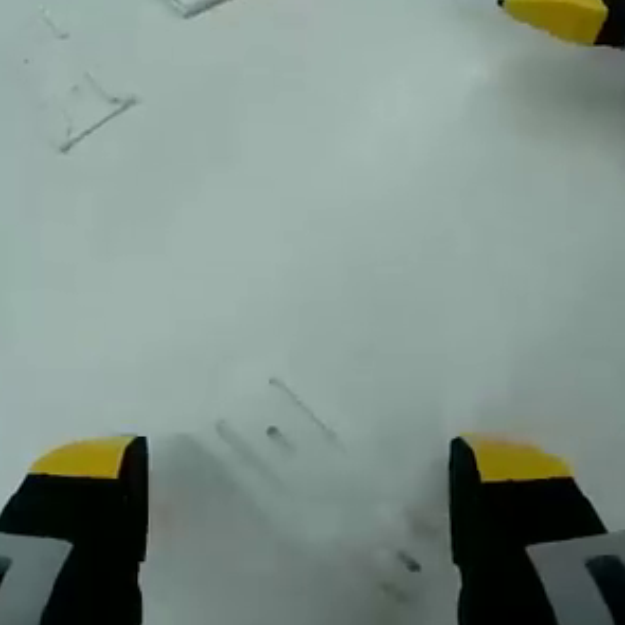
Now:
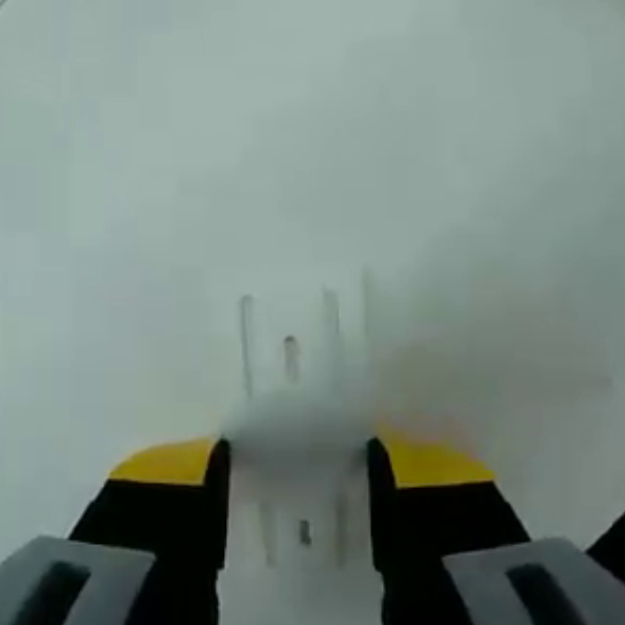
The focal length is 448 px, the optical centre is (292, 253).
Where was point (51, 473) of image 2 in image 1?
hidden
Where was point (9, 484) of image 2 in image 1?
hidden
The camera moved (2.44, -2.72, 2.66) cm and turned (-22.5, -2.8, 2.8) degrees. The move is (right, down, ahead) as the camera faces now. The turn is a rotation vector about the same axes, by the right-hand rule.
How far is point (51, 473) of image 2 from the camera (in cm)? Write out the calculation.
In image 1: hidden, so can't triangulate
Estimated depth: about 12.7 cm
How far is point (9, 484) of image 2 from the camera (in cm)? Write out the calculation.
In image 1: hidden, so can't triangulate
Estimated depth: about 12.7 cm
